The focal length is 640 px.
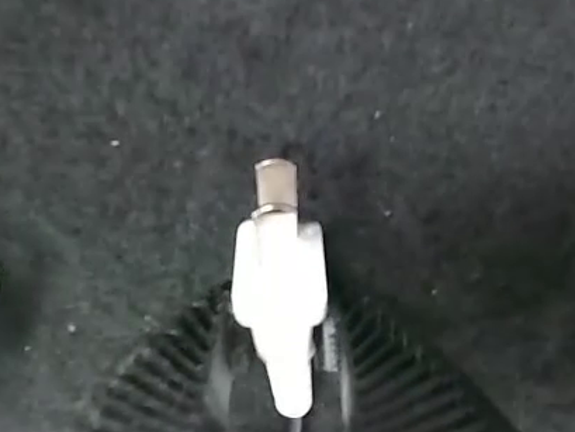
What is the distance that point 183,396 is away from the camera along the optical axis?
0.284 ft

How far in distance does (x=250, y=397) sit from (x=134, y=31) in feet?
0.239

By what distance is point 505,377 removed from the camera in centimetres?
12.0

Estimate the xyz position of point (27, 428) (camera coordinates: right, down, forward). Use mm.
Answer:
(-54, 44, 138)

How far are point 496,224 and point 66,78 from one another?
72 mm

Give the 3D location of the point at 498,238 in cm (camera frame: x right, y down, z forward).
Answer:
(3.5, 0.4, 10.6)

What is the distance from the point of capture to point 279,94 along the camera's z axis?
9.8 cm

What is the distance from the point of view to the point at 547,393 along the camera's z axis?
121 mm

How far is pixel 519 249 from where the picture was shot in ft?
0.349

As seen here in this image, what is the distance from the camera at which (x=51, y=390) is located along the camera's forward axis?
0.132 metres

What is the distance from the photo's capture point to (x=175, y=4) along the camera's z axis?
3.65 inches

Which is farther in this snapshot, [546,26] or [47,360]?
[47,360]

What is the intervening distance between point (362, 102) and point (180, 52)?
0.028 metres

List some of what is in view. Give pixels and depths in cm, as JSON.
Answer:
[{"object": "white two-prong plug", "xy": [277, 277], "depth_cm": 10.4}]

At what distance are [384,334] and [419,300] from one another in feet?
0.042

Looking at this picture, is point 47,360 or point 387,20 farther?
point 47,360

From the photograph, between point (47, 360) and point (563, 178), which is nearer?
point (563, 178)

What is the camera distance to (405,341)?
0.102 meters
